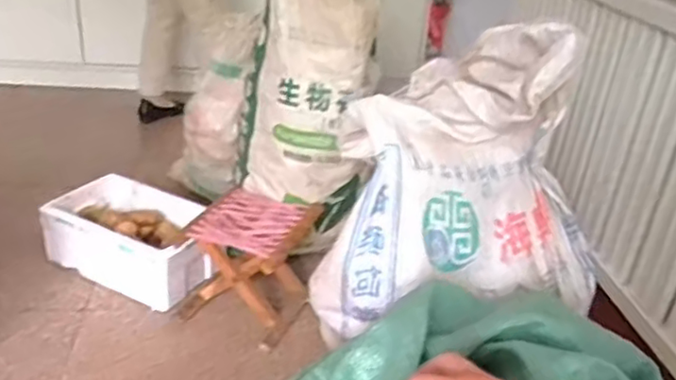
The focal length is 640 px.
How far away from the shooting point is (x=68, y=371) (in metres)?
1.31

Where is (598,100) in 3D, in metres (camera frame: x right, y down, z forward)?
(0.626, -0.215, 1.543)

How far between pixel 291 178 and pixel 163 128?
1296 mm

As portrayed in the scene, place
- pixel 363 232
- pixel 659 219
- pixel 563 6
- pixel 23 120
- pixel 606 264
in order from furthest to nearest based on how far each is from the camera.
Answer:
pixel 23 120, pixel 563 6, pixel 606 264, pixel 659 219, pixel 363 232

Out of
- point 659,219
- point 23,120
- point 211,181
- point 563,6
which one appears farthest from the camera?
point 23,120

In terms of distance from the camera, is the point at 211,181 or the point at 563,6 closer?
the point at 563,6

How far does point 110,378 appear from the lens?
131.6 cm

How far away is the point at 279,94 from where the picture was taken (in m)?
1.45

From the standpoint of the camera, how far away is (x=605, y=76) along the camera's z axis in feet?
5.01

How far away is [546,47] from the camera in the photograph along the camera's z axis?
2.459 ft

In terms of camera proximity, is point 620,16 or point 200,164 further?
point 200,164

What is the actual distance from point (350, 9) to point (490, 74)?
55.9cm

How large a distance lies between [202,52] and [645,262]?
173.1cm

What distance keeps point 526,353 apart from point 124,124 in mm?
2358

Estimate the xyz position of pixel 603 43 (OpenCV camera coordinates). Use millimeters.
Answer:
(633, -350, 1527)

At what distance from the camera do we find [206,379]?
1346mm

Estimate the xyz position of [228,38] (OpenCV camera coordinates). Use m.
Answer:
(-0.291, -0.405, 1.712)

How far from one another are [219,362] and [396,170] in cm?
80.1

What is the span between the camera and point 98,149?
247.7 centimetres

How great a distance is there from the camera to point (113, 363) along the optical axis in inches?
53.45

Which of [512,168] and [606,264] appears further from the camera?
[606,264]

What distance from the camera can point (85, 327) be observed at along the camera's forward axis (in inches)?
56.80

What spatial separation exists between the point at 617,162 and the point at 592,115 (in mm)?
152
